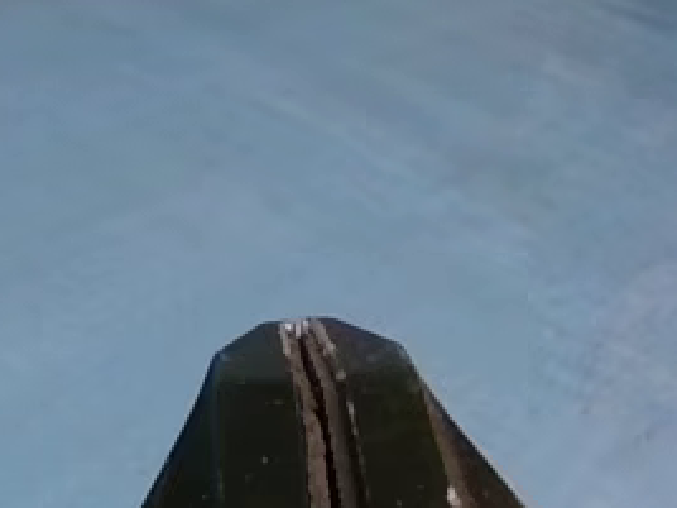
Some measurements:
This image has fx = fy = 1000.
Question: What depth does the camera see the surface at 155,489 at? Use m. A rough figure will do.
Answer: 0.08m

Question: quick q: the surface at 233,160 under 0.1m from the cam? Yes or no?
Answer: No

